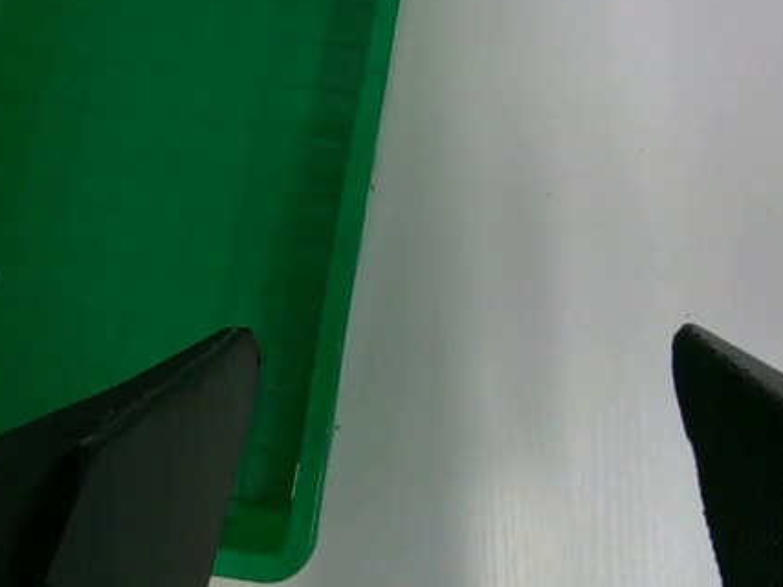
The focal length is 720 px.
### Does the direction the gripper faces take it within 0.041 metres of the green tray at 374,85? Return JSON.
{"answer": false}

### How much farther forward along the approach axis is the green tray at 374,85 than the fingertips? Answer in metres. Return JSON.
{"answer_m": 0.195}

